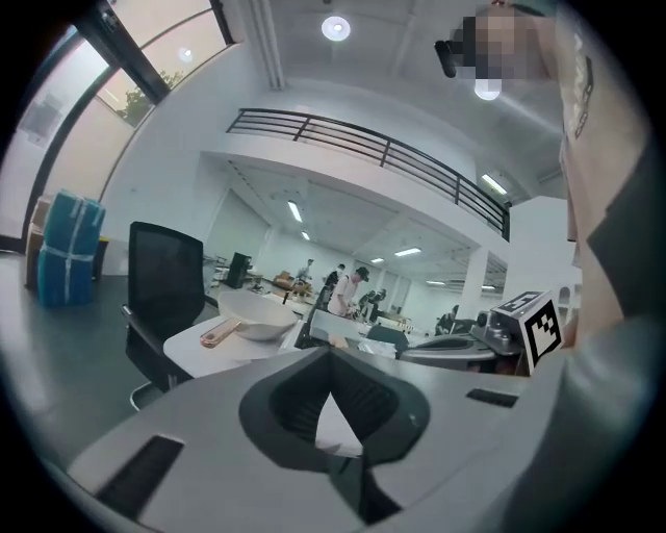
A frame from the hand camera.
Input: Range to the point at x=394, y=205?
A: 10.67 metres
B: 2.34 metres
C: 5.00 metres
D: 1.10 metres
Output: B
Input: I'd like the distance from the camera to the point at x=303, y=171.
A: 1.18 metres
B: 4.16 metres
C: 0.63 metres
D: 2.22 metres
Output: D
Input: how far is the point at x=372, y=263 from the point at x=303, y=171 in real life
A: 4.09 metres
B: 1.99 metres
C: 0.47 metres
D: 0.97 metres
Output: A
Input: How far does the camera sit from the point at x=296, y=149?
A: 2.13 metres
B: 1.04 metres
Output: A
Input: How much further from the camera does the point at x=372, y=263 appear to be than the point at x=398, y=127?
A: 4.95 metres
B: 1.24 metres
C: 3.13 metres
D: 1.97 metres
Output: C
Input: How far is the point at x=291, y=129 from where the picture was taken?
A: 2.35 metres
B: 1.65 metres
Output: A
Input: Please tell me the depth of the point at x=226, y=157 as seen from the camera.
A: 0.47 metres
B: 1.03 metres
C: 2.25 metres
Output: C
